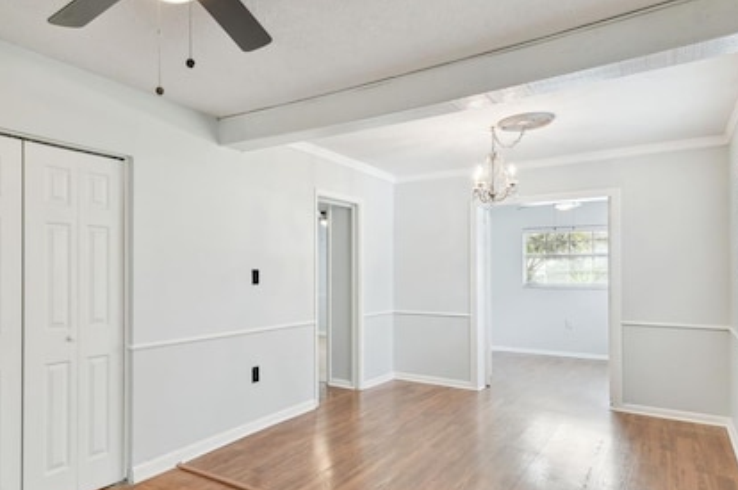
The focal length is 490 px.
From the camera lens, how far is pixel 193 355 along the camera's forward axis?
3351 mm

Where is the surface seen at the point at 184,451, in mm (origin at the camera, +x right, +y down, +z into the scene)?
(-1309, 1458, 3231)

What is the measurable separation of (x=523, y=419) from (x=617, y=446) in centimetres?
80

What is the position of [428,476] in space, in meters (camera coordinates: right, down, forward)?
(0.37, 1.51, 3.19)

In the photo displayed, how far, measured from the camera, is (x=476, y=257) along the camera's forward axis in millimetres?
5654

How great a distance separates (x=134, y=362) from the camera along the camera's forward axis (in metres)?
2.92

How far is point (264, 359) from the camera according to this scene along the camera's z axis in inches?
159

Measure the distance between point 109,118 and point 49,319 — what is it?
1.26 meters

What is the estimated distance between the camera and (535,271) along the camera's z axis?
27.3 ft

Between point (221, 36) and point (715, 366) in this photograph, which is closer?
point (221, 36)

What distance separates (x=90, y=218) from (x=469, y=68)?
7.72ft

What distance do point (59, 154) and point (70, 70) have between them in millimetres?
483

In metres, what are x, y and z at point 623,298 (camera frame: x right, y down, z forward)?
(2.36, 0.52, 4.97)

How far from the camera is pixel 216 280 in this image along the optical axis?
141 inches

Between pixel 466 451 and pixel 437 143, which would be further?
pixel 437 143

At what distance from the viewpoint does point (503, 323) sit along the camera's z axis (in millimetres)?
8507

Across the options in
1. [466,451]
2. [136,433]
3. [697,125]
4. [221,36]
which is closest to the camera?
[221,36]

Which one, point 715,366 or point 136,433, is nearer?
point 136,433

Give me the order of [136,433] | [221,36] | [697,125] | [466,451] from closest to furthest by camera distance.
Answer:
1. [221,36]
2. [136,433]
3. [466,451]
4. [697,125]

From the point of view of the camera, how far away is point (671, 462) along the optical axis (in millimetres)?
3614

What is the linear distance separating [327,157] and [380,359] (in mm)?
2462

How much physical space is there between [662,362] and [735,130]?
80.7 inches

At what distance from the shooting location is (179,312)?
10.7 feet
